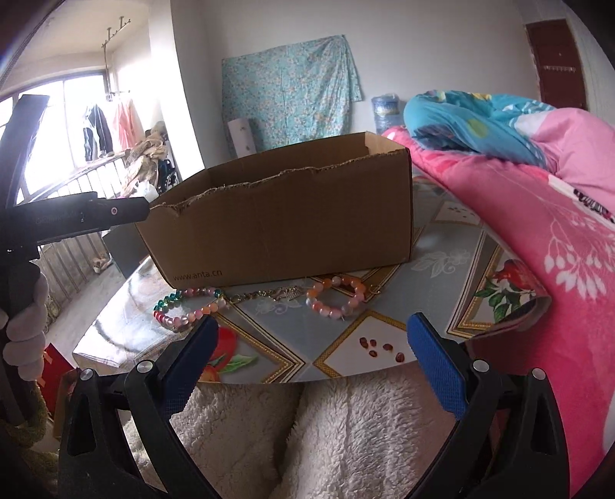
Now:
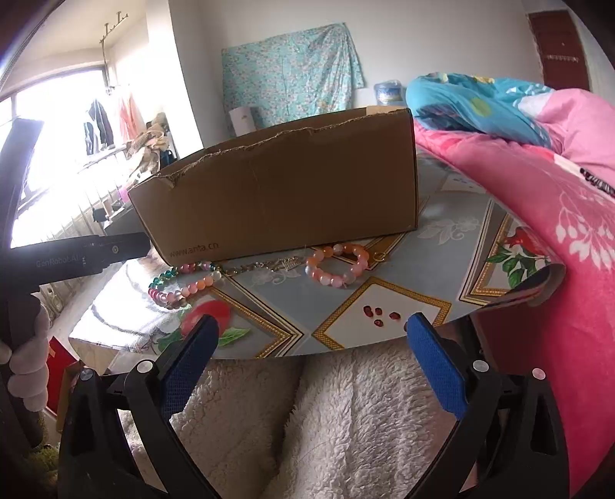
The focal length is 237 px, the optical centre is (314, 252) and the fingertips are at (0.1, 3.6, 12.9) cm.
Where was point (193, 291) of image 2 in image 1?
[198, 317]
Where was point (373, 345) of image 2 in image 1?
[367, 373]
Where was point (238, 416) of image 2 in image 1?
[242, 432]
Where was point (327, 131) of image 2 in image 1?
[329, 171]
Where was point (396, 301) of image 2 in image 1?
[389, 333]
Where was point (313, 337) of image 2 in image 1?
[314, 365]
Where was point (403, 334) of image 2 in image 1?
[394, 363]
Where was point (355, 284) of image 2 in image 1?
[352, 316]
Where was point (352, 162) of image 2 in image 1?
[351, 200]
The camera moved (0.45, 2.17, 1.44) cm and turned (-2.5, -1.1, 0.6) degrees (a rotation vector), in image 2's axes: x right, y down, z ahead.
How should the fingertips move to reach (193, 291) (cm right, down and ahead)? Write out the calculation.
Same point in image 1: (198, 317)
Lens distortion: too large to triangulate
Estimated depth ≈ 21.8 cm
Right of the camera ≈ -12.5 cm
Down from the camera ≈ 4.1 cm
Offset = (right, down, depth) − fingertips = (-12.5, 4.1, 21.8) − (0.1, 3.6, 12.9) = (-12.6, 0.5, 8.9) cm
Between the fingers? no
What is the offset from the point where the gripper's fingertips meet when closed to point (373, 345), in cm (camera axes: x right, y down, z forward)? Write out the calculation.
Same point in image 1: (367, 373)
Lens distortion: too large to triangulate
Estimated depth ≈ 14.7 cm
Right of the camera ≈ 4.0 cm
Down from the camera ≈ 6.3 cm
Offset = (right, down, depth) − fingertips = (4.0, 6.3, 14.7) − (0.1, 3.6, 12.9) = (3.9, 2.7, 1.8) cm
Between the fingers? no
